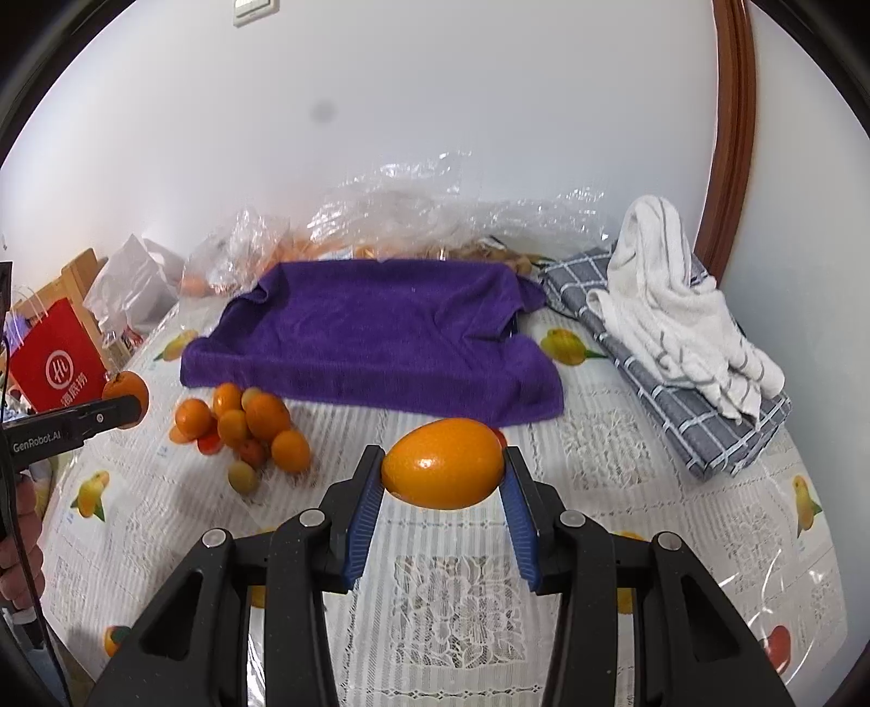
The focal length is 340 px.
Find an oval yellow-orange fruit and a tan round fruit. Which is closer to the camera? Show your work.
Oval yellow-orange fruit: at (445, 465), depth ~ 9.9 cm
Tan round fruit: at (243, 477), depth ~ 21.1 cm
Depths: 9.9 < 21.1
Closer to the camera: oval yellow-orange fruit
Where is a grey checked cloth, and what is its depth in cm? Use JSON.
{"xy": [711, 442], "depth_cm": 20.9}
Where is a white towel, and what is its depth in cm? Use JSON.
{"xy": [678, 327], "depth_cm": 26.2}
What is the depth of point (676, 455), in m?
0.23
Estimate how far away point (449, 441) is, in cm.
10.3
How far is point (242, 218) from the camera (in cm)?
42.1
